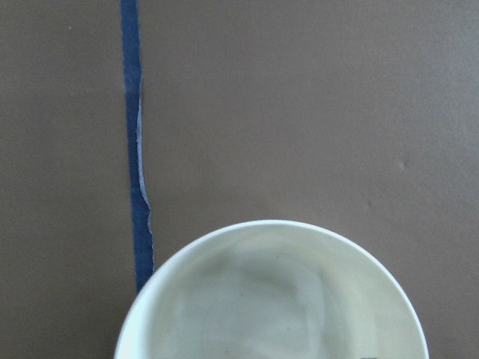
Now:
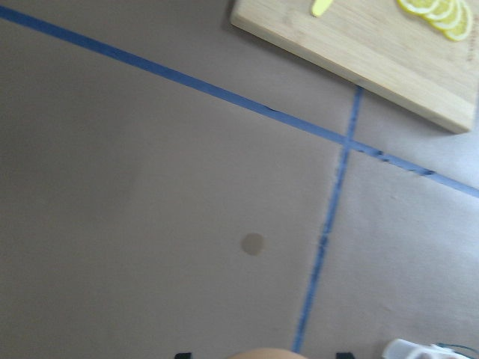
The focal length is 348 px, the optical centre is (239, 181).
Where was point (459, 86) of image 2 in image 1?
out of view
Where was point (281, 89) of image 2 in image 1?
out of view
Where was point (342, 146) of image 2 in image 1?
out of view
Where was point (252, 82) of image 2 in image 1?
out of view
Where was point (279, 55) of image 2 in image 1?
out of view
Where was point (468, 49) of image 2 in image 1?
out of view
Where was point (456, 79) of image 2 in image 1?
out of view
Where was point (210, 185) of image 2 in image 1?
out of view
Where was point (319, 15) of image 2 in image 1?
out of view
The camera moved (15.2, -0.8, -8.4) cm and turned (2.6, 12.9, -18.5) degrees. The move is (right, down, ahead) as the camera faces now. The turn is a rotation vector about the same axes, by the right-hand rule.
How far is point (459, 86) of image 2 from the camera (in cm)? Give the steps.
Same point in image 1: out of view, so can't triangulate
Depth by eye ≈ 39.3 cm
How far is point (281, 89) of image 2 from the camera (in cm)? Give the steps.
Same point in image 1: out of view, so can't triangulate
Depth by eye ≈ 34.5 cm
